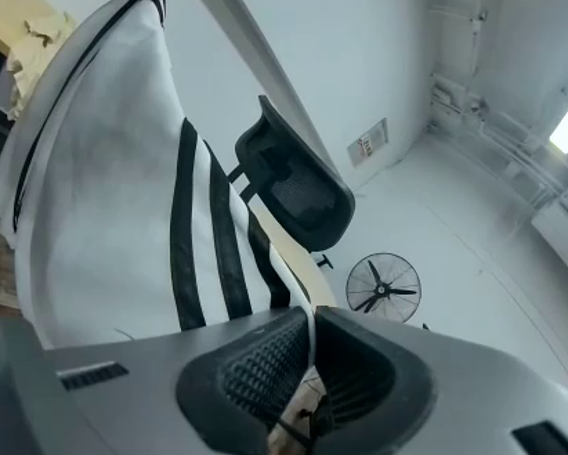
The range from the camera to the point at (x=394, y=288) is seven feet.
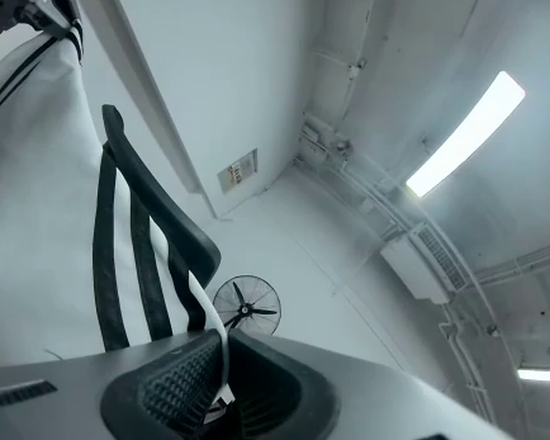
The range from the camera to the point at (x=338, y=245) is nine feet.
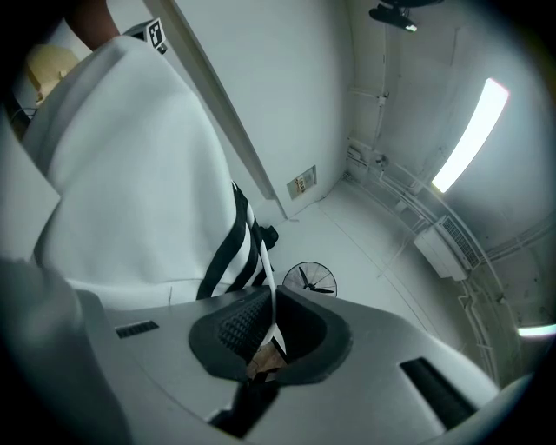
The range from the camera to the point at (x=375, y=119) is four feet.
